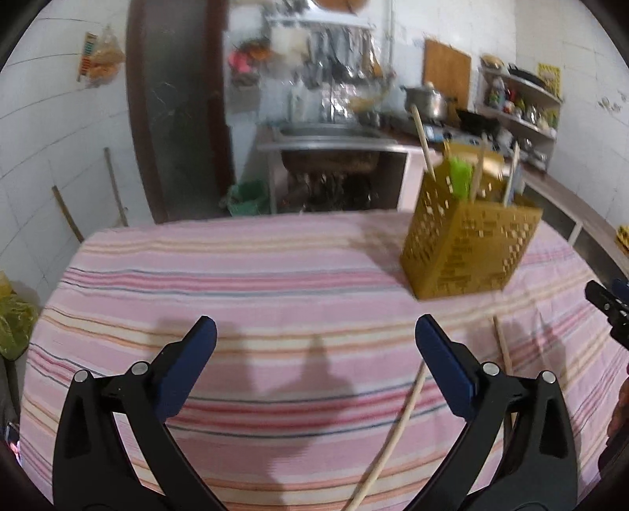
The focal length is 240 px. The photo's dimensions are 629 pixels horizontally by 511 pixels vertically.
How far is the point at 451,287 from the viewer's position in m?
0.25

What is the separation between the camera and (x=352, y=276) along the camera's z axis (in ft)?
0.93

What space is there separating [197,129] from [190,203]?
20.15 inches

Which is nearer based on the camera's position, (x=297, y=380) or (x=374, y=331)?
(x=297, y=380)

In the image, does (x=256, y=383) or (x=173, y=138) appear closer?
(x=256, y=383)

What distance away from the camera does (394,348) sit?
20.9cm

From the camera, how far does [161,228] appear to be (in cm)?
33.6

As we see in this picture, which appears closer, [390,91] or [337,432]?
[337,432]

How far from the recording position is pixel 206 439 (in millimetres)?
131

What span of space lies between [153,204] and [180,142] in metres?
0.48

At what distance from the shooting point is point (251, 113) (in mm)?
1191

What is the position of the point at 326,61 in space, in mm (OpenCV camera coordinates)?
(63, -970, 965)

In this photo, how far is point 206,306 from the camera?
0.23 meters

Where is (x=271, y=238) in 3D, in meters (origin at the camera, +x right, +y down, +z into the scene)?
(-0.060, -0.017, 0.333)

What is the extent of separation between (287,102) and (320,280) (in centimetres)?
127.1

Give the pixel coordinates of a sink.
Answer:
[334,133]

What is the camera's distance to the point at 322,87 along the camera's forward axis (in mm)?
1098

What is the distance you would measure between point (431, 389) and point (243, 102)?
144.9cm
